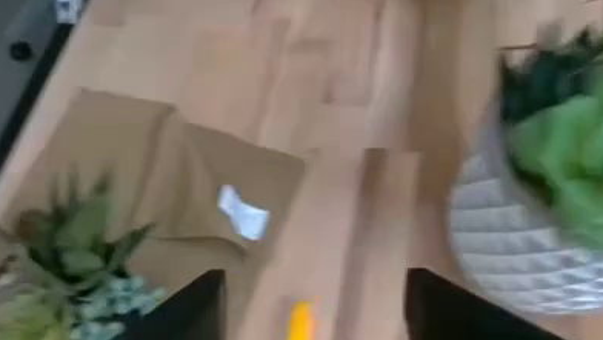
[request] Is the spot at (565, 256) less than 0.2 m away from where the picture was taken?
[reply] No.
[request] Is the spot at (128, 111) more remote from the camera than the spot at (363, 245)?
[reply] Yes.
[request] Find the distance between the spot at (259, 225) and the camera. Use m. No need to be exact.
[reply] Along the camera's viewing axis, the spot at (259, 225) is 0.39 m out.
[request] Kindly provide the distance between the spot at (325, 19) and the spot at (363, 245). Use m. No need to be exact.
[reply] The vector from the spot at (325, 19) to the spot at (363, 245) has a length of 0.23 m.
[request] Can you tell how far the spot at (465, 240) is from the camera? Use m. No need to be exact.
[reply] Along the camera's viewing axis, the spot at (465, 240) is 0.32 m out.
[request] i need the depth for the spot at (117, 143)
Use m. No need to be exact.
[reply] The spot at (117, 143) appears at a camera distance of 0.43 m.
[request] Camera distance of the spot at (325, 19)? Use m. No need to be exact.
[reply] The spot at (325, 19) lies at roughly 0.49 m from the camera.
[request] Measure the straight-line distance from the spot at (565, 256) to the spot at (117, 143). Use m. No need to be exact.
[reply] A straight line from the spot at (565, 256) to the spot at (117, 143) would be 0.35 m long.
